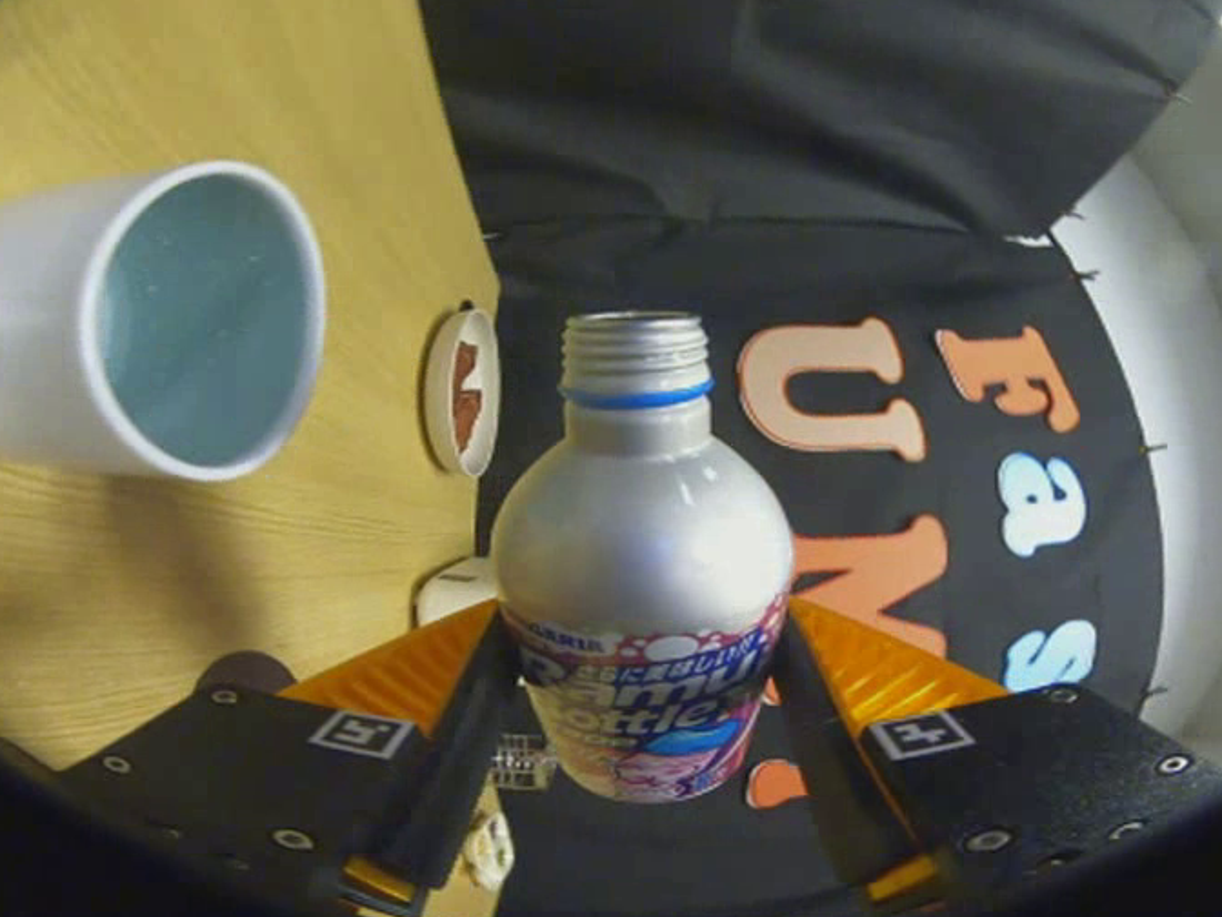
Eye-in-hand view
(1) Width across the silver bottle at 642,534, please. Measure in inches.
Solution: 2.4 inches.
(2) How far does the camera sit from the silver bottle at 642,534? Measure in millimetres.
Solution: 103 millimetres.
